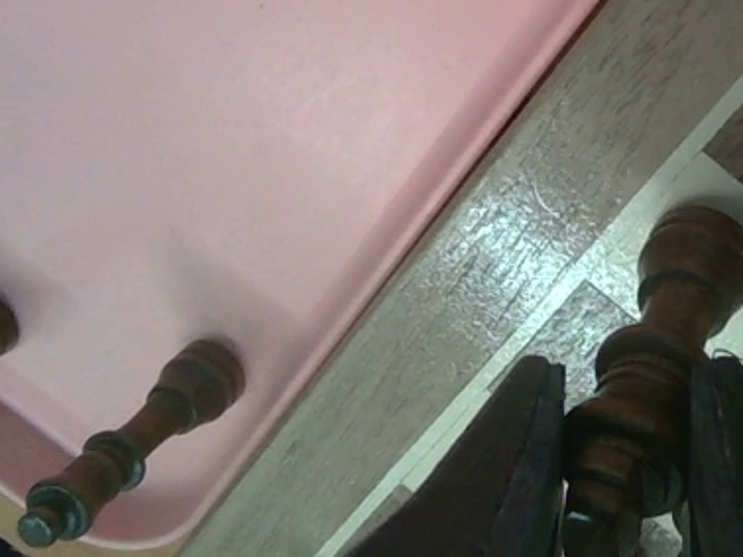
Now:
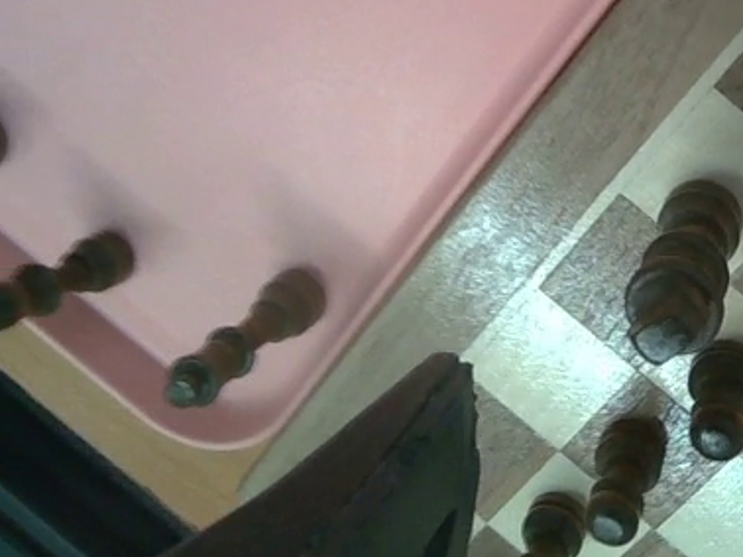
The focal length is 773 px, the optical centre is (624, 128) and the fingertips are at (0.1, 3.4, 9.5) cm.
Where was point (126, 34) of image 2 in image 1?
out of view
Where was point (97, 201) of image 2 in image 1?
out of view
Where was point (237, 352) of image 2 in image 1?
[118, 465]
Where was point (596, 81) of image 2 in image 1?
[550, 141]
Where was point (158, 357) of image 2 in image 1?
[53, 435]
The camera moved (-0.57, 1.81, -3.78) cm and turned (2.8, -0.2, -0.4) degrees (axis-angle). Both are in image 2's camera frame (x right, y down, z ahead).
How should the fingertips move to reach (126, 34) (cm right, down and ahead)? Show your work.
In image 1: out of view, so can't triangulate
Depth: about 20.7 cm
Right of the camera: about -13.5 cm
Down from the camera: about -2.6 cm
Offset = (right, down, depth) - fingertips = (-13.5, -2.6, 20.7) - (0.1, 3.4, 9.5) = (-13.6, -6.0, 11.2) cm
Would the fingertips close on that exact spot? no
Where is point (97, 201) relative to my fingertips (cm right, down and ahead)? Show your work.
In image 1: out of view, so can't triangulate
Depth: about 22.1 cm
Right of the camera: about -15.3 cm
Down from the camera: about 2.1 cm
Offset = (right, down, depth) - fingertips = (-15.3, 2.1, 22.1) - (0.1, 3.4, 9.5) = (-15.4, -1.3, 12.6) cm
Would the fingertips close on that exact spot? no
